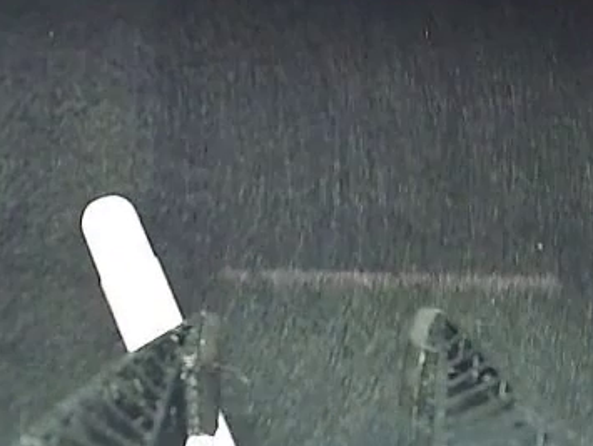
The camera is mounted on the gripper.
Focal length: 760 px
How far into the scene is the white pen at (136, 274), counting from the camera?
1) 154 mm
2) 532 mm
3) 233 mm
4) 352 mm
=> 1
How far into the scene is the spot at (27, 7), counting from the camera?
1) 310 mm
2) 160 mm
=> 2
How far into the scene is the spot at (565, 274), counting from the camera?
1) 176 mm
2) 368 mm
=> 1
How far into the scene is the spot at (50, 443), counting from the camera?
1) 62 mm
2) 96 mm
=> 2
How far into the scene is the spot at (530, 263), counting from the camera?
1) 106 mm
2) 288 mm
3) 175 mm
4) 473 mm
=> 3
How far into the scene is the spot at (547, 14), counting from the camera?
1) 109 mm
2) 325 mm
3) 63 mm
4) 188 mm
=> 4
